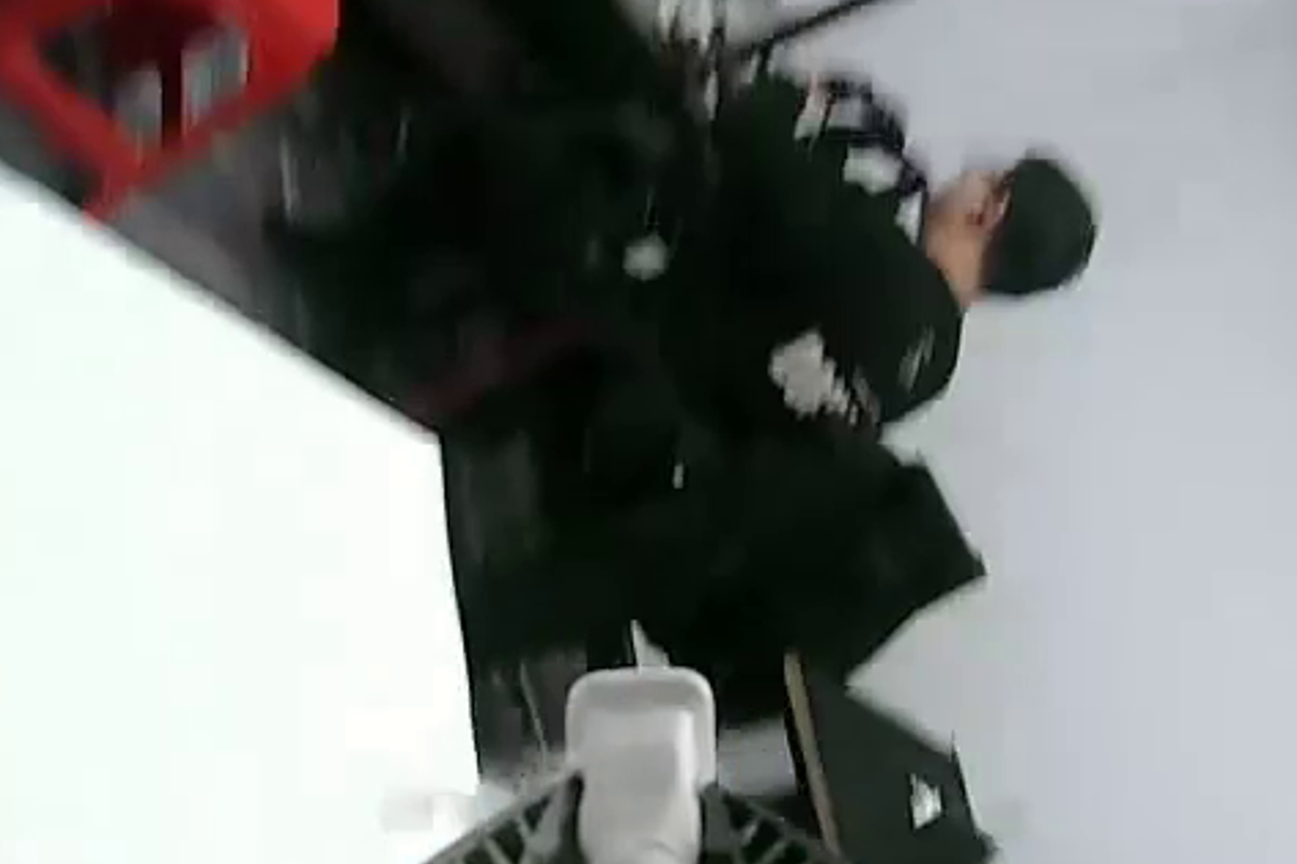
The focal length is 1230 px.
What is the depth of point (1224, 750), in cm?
232.3
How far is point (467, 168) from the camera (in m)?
2.001
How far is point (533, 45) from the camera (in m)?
2.047
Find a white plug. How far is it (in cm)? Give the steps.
Location: (643, 755)
Edges: (579, 833), (700, 833)
Size in pixels = 700 − 579 = 121 px
Real size ≈ 1.1 cm
Depth = focal length × real size / size in pixels = 1230 × 1.1 / 121 = 11.2 cm
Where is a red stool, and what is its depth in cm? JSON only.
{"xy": [122, 28], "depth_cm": 152.4}
